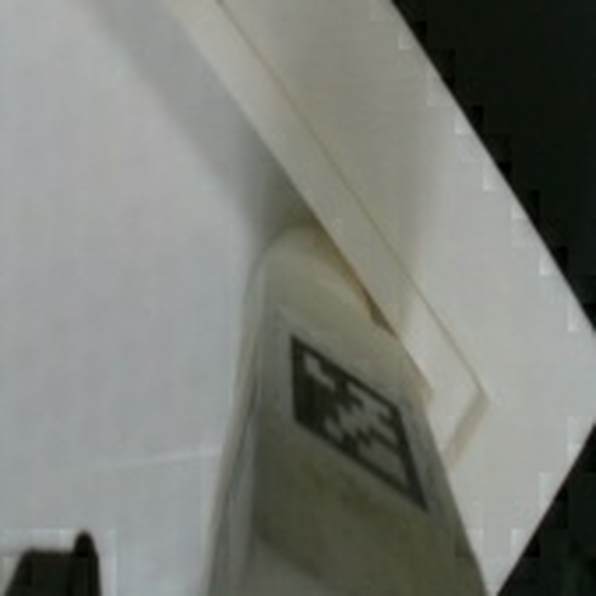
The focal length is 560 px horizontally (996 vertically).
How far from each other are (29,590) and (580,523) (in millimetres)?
141

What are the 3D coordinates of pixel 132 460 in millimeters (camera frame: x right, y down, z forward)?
(-44, 25, 149)

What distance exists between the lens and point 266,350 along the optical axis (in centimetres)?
8.6

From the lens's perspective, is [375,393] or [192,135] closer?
[375,393]

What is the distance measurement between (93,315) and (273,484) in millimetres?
94

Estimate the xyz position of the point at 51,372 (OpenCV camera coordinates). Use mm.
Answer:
(-64, 11, 145)

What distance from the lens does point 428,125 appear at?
11.0cm

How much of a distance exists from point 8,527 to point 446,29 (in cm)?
13.6

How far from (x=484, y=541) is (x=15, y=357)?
0.388ft

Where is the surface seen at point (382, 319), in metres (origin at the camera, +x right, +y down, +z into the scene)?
(0.018, 0.003, 0.120)

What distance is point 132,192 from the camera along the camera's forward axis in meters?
0.14

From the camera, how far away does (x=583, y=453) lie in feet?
0.50

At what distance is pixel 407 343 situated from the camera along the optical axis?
0.387 ft

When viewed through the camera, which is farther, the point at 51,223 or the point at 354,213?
the point at 51,223

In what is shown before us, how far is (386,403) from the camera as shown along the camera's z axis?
9.5 cm

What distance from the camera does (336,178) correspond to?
112mm

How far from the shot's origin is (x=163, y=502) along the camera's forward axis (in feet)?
0.50

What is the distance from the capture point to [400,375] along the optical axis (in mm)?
107

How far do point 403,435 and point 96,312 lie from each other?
87mm
